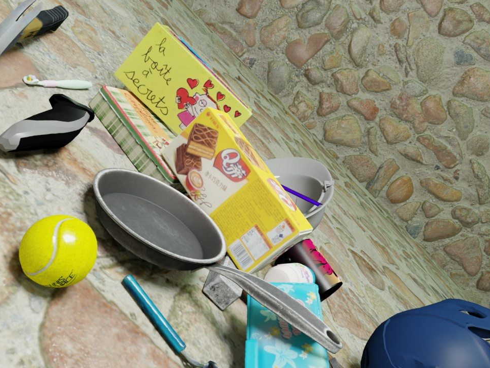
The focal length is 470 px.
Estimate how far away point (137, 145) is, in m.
0.755
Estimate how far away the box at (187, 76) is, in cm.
82.4
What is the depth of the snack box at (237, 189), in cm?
68.8
